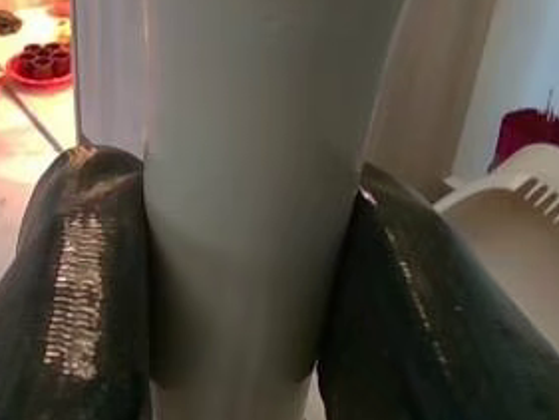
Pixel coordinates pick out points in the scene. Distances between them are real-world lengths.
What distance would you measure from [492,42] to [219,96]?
112.9 cm

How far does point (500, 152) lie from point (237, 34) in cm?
99.4

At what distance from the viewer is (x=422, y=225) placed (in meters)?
0.074

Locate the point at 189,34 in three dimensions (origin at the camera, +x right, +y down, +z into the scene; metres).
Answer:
(-0.007, -0.015, 0.066)

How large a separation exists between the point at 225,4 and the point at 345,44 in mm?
11

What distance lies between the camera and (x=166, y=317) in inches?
3.46

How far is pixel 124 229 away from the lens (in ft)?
0.244

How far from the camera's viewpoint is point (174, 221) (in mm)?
78

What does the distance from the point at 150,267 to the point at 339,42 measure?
0.030 metres

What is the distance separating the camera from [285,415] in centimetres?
9.7

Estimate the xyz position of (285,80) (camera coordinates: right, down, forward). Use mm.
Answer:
(0, -11, 66)

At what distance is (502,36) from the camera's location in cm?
111.6

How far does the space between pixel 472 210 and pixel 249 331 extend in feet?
1.440

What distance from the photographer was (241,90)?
0.218 feet

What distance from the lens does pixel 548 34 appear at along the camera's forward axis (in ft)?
3.472

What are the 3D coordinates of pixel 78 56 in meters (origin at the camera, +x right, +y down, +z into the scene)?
(-0.302, -0.231, 1.185)

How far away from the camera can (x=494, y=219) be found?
0.504 meters
